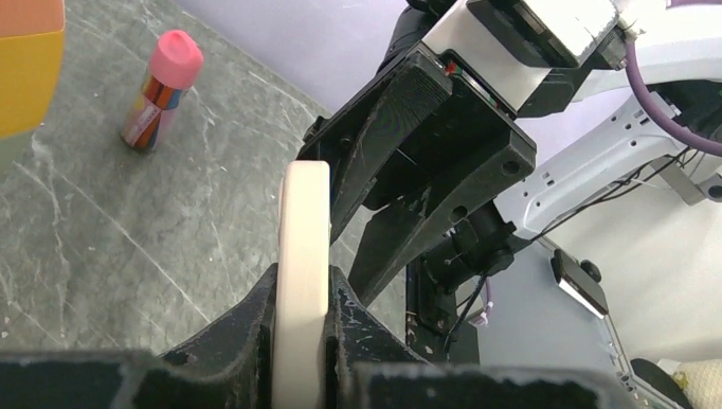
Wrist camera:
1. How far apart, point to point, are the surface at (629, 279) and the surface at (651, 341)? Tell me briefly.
Straight line: 37.5 centimetres.
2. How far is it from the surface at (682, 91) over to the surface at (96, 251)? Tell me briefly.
Just about 55.6 centimetres.
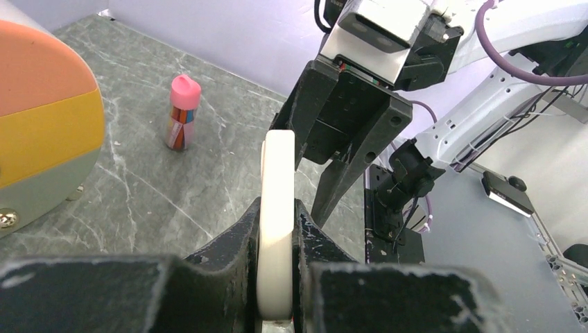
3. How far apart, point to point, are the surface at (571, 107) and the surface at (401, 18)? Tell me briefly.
Straight line: 83.9 centimetres.
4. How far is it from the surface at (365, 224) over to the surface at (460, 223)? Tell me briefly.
Just about 27.3 centimetres.
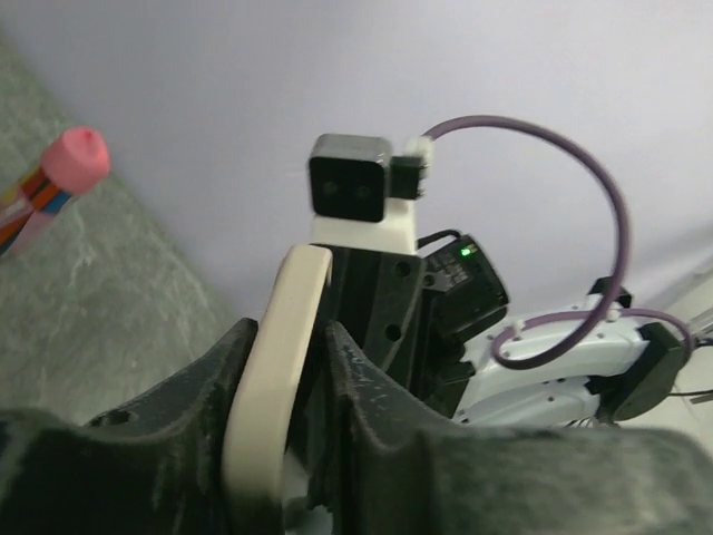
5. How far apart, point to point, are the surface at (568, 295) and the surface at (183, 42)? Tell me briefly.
Straight line: 70.0 centimetres.
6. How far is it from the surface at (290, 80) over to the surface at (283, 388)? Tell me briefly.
Just about 64.4 centimetres.
